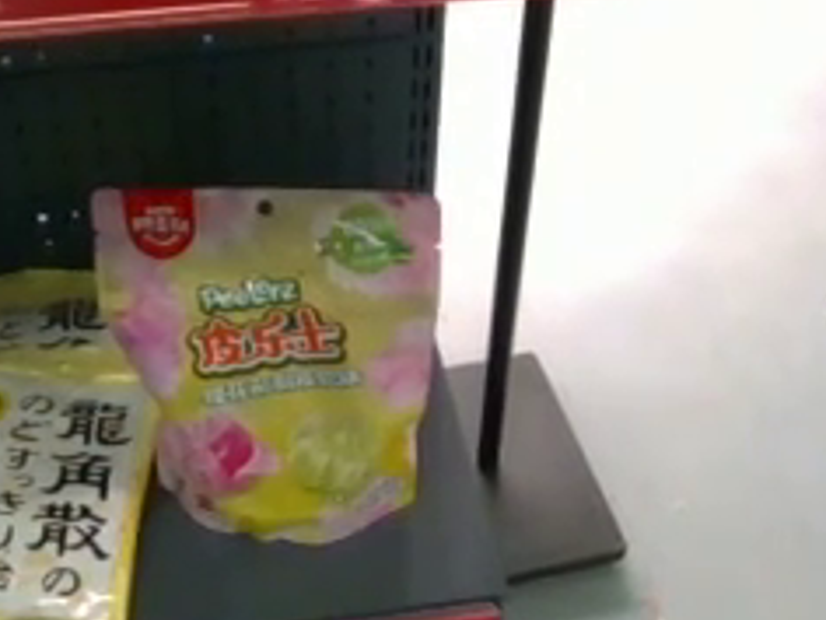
Given a maximum jaw aperture of 0.09 metres, is the pale green packet too wide to be grasped between the jaws? Write 1 for yes and 0 for no. -> 1
For horizontal centring in the photo, must the pale green packet travel left or right? -> right
